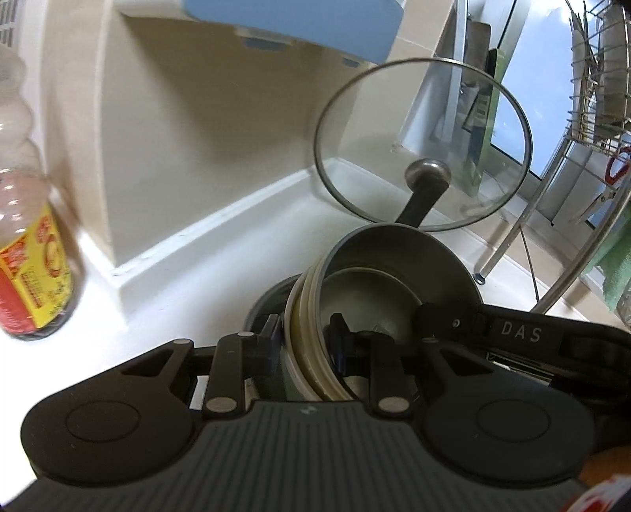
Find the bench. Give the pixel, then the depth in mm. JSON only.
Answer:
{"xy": [189, 276], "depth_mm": 310}

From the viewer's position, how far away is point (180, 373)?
7.4cm

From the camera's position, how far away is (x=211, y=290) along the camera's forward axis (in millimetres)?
316

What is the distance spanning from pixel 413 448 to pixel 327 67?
1.351 ft

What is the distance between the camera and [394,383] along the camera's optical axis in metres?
0.07

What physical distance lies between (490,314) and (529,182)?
59.3cm

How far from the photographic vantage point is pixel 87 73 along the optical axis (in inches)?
4.93

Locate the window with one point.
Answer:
[509, 118]

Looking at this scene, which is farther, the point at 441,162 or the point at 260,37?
the point at 441,162

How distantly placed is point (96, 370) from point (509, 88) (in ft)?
2.80

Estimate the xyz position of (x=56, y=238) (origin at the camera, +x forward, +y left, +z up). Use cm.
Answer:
(19.3, 22.6, 1.0)

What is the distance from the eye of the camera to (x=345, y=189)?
56.2 cm

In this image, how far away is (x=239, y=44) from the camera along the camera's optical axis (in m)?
0.20

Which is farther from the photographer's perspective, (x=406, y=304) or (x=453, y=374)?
(x=406, y=304)

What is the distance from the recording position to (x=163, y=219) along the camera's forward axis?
0.821ft

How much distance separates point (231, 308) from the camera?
30.8 cm

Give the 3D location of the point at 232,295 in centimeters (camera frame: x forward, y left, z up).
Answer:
(32.0, 8.5, -5.2)

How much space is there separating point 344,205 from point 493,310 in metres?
0.39

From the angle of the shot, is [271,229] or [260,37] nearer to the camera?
[260,37]
